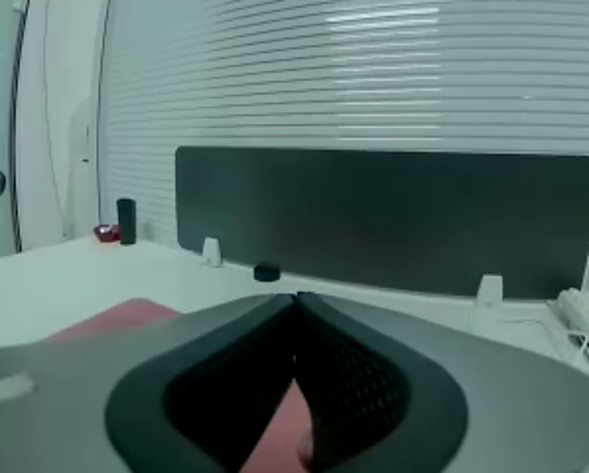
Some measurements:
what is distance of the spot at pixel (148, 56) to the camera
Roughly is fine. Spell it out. twenty-five inches
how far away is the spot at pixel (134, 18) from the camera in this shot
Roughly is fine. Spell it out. twenty-five inches
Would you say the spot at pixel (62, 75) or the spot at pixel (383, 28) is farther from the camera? the spot at pixel (62, 75)
